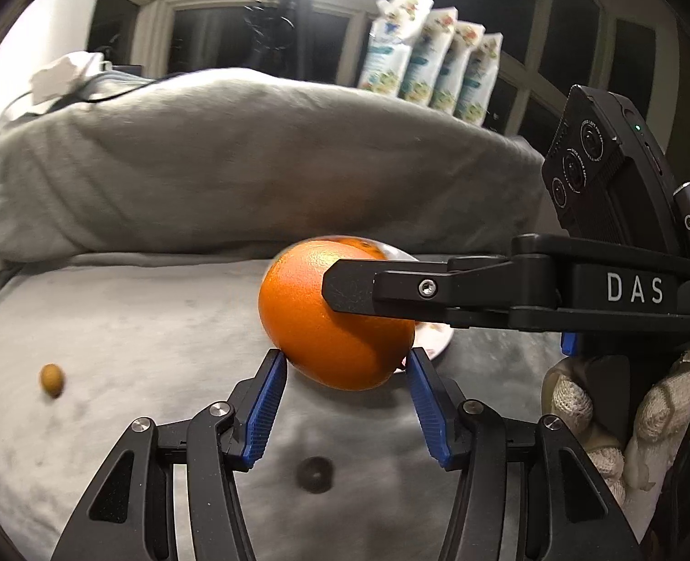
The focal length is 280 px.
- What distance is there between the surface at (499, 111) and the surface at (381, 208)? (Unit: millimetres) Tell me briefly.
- 1271 millimetres
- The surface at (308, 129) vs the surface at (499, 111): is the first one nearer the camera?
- Yes.
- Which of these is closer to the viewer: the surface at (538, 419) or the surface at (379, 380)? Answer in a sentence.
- The surface at (379, 380) is nearer the lens.
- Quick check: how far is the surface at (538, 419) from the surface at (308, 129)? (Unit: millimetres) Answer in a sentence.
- It's about 348 millimetres.
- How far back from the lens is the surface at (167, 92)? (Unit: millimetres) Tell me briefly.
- Approximately 175 millimetres.
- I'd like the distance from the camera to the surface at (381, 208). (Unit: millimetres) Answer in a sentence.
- The camera is 320 millimetres from the surface at (381, 208).
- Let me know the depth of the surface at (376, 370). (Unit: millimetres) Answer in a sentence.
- The depth is 112 millimetres.
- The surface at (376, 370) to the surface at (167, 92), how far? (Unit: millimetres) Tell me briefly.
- Close to 281 millimetres.
